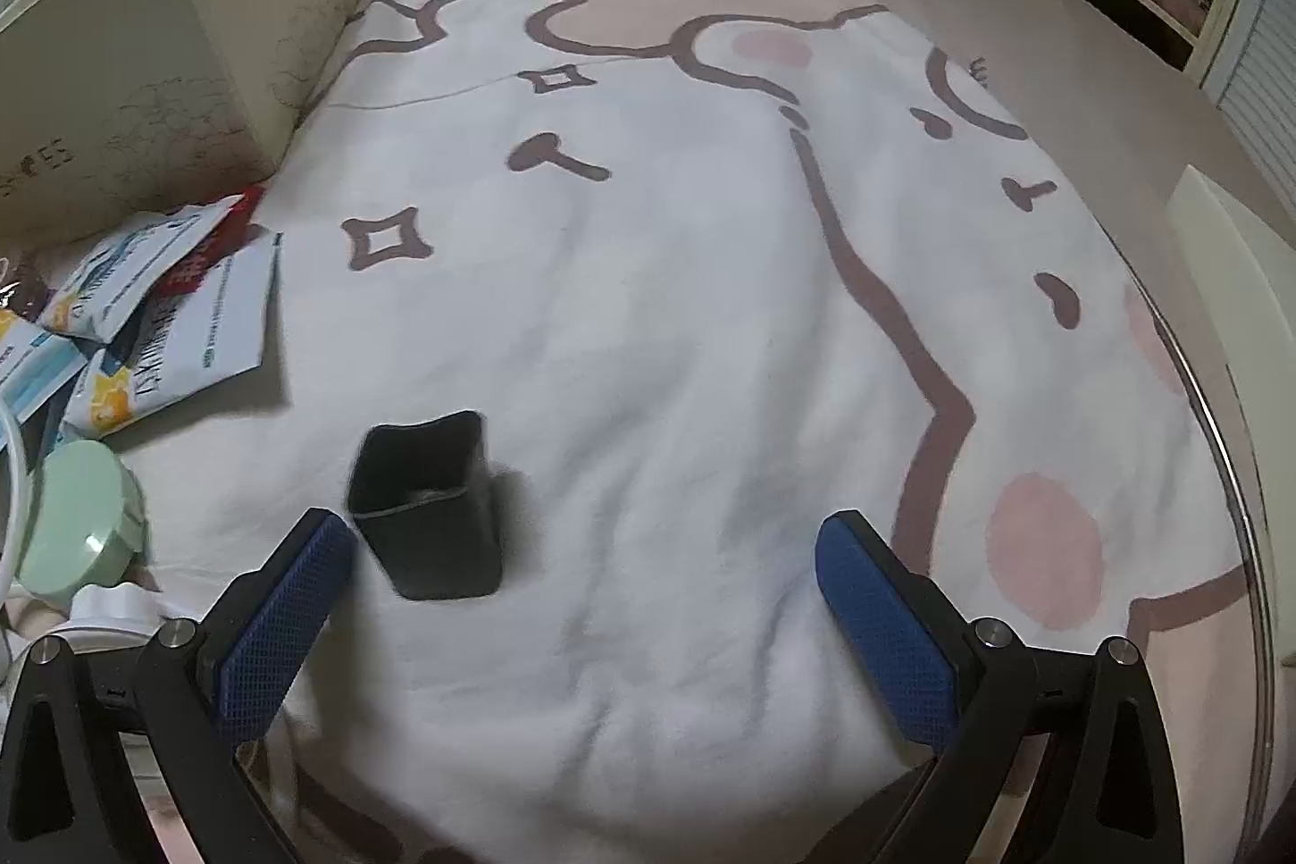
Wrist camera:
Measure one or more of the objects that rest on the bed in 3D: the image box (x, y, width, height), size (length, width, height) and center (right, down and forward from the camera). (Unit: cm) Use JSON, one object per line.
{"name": "black square cup", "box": [346, 411, 157, 189], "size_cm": [3.2, 2.8, 2.7], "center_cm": [-4.1, 1.5, 9.8]}

